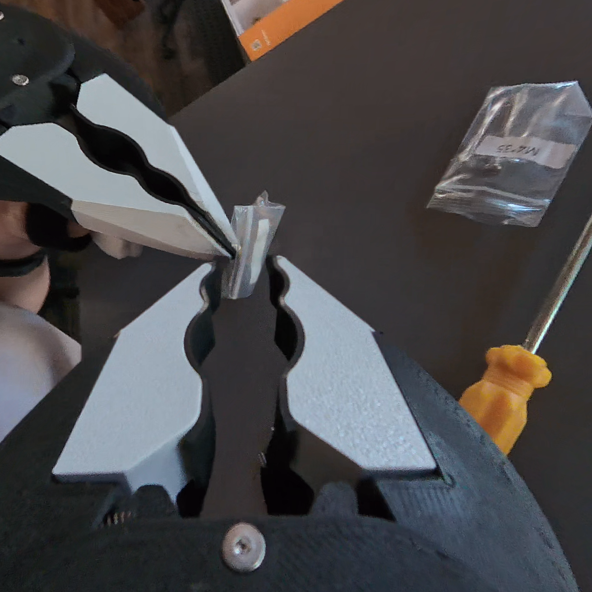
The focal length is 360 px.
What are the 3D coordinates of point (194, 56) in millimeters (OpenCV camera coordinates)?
(-641, -1490, 2189)

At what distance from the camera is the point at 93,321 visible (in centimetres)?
21.6

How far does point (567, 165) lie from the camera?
144 mm

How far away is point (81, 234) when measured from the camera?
0.167 metres

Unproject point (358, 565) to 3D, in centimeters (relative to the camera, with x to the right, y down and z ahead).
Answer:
(0.8, 3.6, 5.0)

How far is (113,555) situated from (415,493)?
47 mm

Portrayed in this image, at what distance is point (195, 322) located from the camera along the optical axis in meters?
0.097

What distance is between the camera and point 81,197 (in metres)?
0.129

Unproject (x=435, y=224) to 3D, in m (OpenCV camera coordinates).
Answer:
(0.057, -0.030, 0.161)

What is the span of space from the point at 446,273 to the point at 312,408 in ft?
0.330

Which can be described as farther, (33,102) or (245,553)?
(33,102)

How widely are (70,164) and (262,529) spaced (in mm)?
145

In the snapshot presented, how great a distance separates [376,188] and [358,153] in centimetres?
2.3

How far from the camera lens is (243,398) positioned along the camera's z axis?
0.166 meters

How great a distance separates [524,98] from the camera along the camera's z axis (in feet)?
0.526

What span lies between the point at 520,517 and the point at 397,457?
1.9 centimetres

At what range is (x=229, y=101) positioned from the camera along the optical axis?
0.762ft

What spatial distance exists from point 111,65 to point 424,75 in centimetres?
14.8

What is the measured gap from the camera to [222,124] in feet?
0.746
